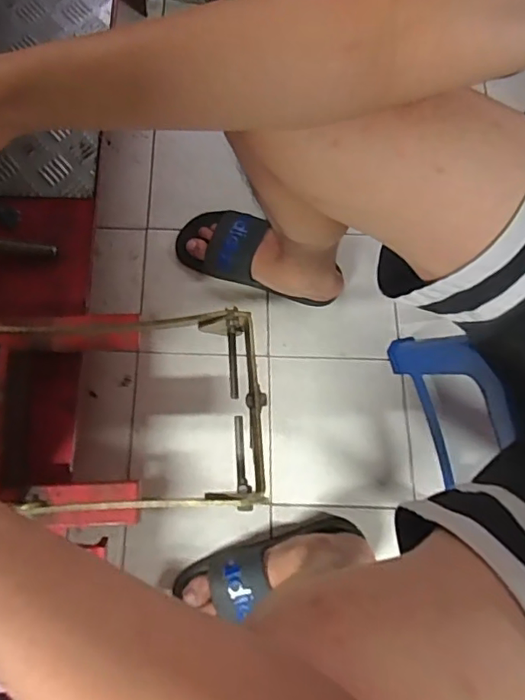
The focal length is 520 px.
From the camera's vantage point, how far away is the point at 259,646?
27.9 centimetres

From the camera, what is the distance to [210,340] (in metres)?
0.812

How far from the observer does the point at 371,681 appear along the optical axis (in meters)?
0.317

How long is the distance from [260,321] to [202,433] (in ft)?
0.600

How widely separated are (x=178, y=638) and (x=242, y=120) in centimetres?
26.3

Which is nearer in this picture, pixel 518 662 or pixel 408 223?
pixel 518 662

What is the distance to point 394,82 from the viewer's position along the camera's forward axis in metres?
0.287

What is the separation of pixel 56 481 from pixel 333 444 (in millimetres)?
391

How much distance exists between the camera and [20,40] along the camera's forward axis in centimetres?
64.0

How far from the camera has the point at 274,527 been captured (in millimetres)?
797

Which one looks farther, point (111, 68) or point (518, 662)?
point (518, 662)

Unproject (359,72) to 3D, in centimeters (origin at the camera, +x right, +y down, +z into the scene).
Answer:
(5.4, -16.2, 27.8)

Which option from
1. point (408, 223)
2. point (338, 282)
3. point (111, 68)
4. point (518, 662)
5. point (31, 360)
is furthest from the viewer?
point (338, 282)

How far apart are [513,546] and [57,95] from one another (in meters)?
0.401

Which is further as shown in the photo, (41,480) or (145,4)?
(145,4)

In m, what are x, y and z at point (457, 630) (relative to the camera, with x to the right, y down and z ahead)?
(0.099, 0.138, 0.340)

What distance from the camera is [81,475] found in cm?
77.4

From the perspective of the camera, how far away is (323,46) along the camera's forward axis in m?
0.265

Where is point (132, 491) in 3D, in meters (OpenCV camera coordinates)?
(-0.143, 0.133, 0.582)

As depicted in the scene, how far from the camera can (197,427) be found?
797mm

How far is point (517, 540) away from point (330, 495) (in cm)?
42.0

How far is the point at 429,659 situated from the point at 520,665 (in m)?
0.049

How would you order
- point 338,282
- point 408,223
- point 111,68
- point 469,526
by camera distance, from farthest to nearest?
point 338,282 > point 469,526 > point 408,223 > point 111,68
